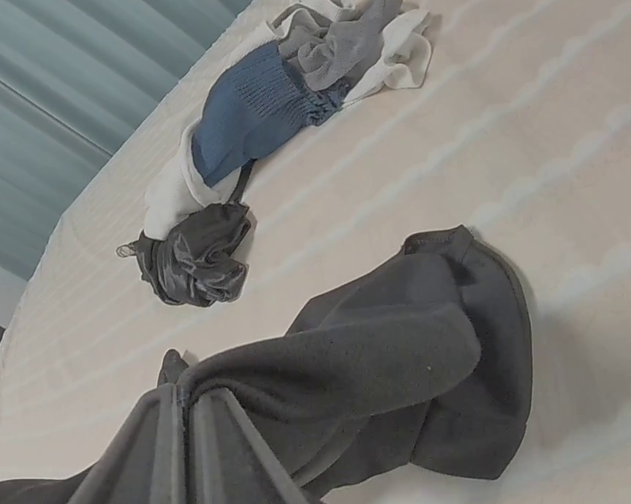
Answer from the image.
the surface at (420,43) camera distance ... 377 mm
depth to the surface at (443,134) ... 334 mm
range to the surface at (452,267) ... 246 mm
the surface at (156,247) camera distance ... 529 mm
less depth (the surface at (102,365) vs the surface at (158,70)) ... The surface at (102,365)
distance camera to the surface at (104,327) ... 601 mm
